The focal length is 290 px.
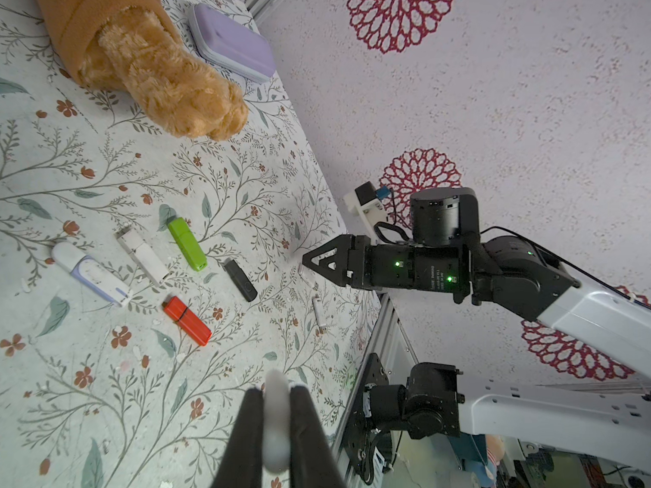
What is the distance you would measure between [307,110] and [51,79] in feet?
1.83

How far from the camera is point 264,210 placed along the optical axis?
45.8 centimetres

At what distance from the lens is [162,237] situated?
289 millimetres

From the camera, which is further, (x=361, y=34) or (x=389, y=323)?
(x=389, y=323)

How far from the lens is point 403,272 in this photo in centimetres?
40.0

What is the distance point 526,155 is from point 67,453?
2.582 ft

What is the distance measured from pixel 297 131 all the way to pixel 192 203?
37.9 centimetres

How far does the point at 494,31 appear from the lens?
0.58 metres

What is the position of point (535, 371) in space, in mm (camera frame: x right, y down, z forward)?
(491, 283, 777)

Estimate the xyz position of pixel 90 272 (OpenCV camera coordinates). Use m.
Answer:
(-0.194, 0.022, 0.213)

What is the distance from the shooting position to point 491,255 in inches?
13.94

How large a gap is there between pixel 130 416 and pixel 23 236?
0.16m

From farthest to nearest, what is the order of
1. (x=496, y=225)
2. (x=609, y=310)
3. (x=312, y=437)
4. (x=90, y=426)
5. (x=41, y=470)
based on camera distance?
(x=496, y=225) → (x=609, y=310) → (x=90, y=426) → (x=41, y=470) → (x=312, y=437)

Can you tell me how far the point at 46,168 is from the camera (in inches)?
8.36

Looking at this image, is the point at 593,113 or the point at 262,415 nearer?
the point at 262,415

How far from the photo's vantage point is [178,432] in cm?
24.7

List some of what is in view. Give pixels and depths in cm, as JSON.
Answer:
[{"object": "small white plastic cap", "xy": [275, 435], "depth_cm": 7.0}]

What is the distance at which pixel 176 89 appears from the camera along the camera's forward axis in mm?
222
